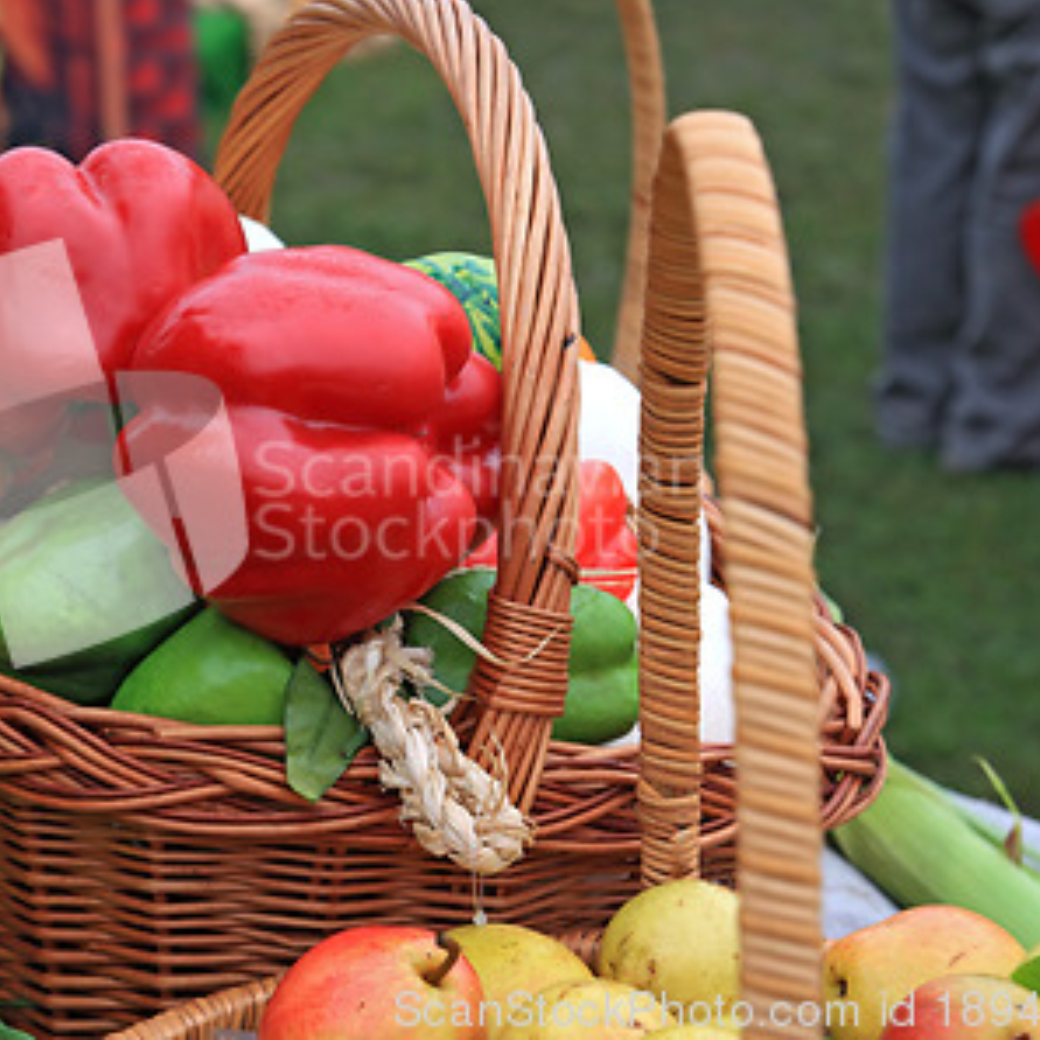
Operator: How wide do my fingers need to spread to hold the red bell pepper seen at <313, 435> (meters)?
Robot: Probably around 0.104 m.
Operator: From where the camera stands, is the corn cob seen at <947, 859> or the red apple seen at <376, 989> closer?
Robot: The red apple, it seems.
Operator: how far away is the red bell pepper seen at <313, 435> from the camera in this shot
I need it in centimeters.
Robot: Somewhere near 72.7 cm.
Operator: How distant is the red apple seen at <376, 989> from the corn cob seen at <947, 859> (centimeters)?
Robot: approx 25.6 cm
